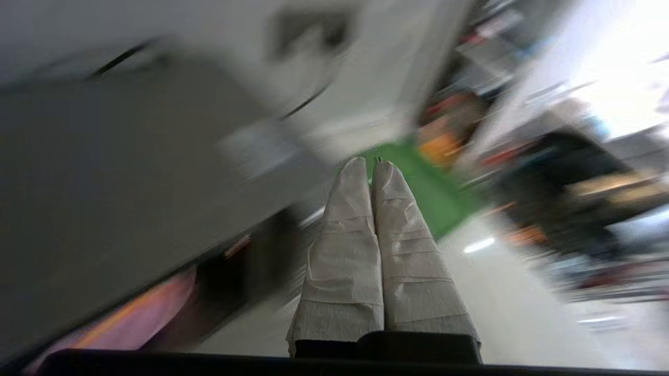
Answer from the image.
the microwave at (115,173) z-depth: 32.4 cm
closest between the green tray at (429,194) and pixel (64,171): Pixel (64,171)
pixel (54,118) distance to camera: 35.4 cm
